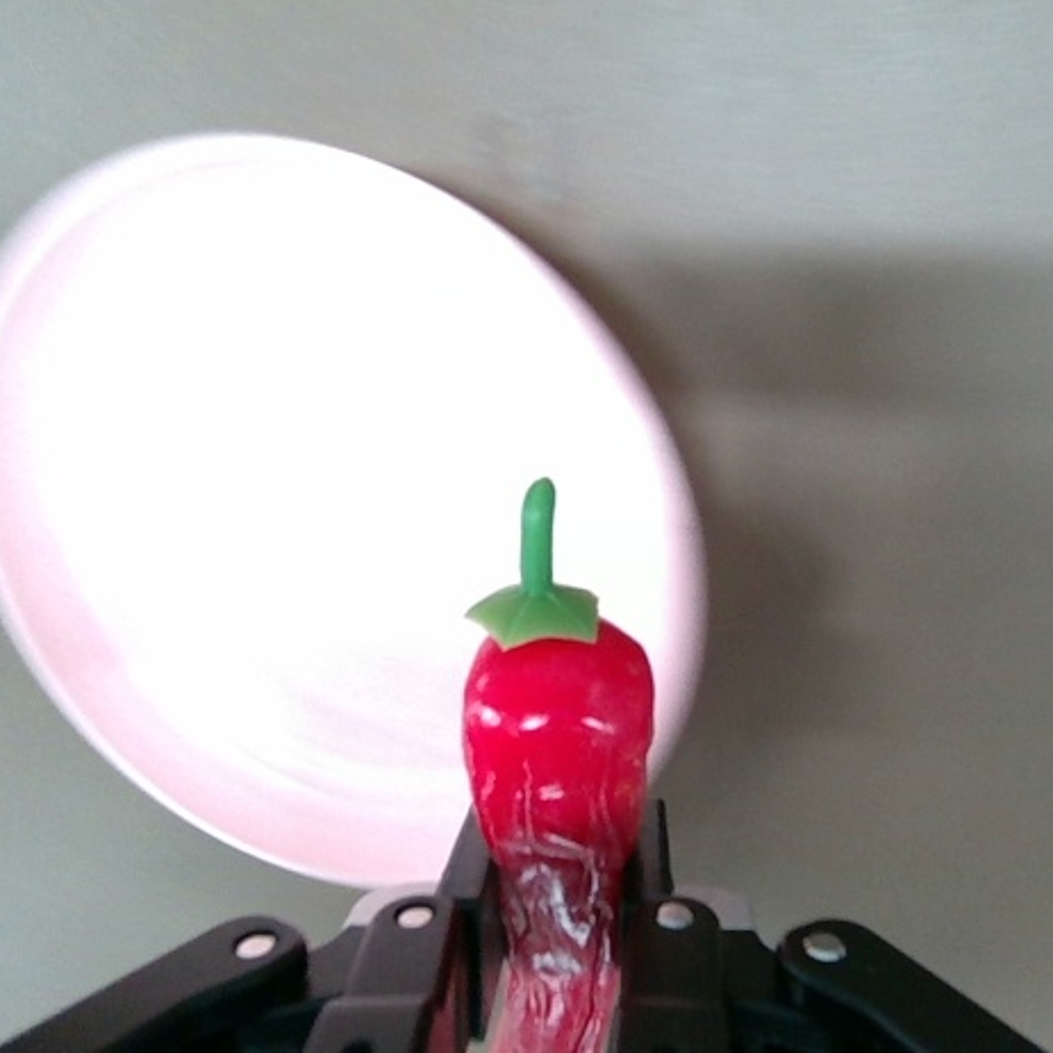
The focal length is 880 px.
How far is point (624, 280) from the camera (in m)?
0.210
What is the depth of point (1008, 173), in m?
0.184
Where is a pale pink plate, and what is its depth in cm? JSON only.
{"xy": [276, 485], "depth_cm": 24.3}
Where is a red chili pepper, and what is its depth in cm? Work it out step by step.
Position in the image: (556, 722)
Opposite edges: (467, 766), (647, 766)
Size in pixels = 647 − 467 = 180 px
Actual size ≈ 2.6 cm
Distance = focal length × actual size ÷ size in pixels = 880 × 2.6 ÷ 180 = 12.7 cm
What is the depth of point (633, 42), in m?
0.191
